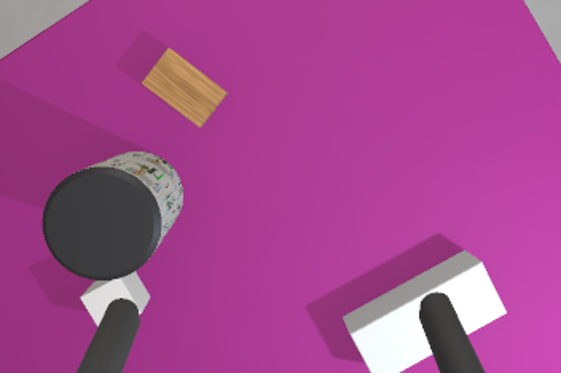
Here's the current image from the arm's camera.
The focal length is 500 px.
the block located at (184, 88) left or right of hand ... left
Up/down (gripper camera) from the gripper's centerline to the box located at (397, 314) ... down
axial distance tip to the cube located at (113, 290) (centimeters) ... 20.4
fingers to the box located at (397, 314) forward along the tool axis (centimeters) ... 20.7
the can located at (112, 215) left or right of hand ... left
